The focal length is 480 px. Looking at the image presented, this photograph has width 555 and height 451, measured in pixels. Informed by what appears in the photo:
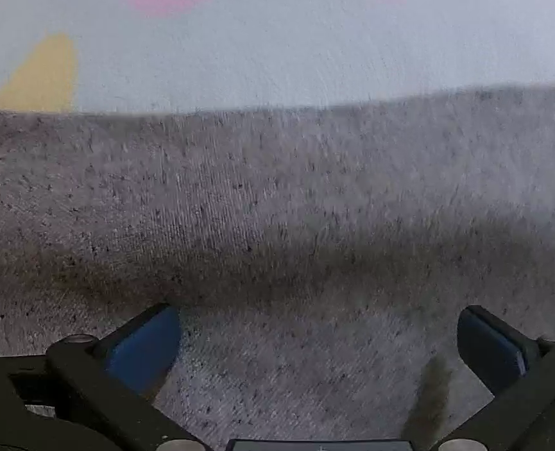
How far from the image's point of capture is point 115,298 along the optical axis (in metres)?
0.138

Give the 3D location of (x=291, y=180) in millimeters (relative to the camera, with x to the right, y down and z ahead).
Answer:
(4, -14, 152)

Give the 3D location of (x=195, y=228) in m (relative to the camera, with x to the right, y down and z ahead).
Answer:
(-0.025, 0.001, 0.144)

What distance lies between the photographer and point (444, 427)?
0.123 m

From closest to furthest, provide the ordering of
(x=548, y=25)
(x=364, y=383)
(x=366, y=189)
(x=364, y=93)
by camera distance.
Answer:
(x=364, y=383) → (x=366, y=189) → (x=364, y=93) → (x=548, y=25)

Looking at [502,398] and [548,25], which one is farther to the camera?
[548,25]

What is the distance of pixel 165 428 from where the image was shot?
6.9 cm

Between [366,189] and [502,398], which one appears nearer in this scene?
[502,398]

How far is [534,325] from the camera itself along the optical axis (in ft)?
0.453

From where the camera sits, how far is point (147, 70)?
6.84 inches

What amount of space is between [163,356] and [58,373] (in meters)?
0.036

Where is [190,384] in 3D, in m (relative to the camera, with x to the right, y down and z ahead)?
(-0.025, 0.045, 0.129)

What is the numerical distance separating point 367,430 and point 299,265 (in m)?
0.052

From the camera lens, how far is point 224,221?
0.476ft

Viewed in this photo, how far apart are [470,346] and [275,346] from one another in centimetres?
5.4

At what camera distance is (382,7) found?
204 millimetres

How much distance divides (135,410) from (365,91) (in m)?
0.142

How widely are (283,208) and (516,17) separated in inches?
6.78

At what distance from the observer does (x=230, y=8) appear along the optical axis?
19.5 centimetres

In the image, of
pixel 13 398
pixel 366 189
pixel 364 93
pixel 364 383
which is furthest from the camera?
pixel 364 93

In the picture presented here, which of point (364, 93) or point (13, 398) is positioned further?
point (364, 93)

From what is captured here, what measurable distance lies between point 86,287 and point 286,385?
66 mm

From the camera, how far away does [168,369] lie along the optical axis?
0.128 meters
